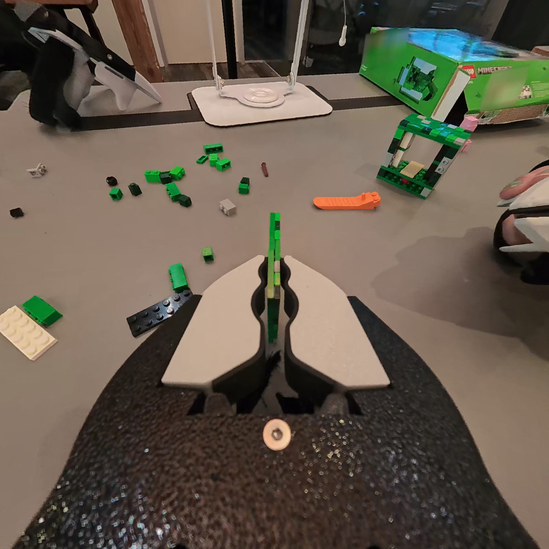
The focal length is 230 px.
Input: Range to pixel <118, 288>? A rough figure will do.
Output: I'd say 18 centimeters.
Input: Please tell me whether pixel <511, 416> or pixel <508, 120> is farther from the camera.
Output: That would be pixel <508, 120>.
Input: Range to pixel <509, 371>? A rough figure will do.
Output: Somewhere near 16 centimeters.
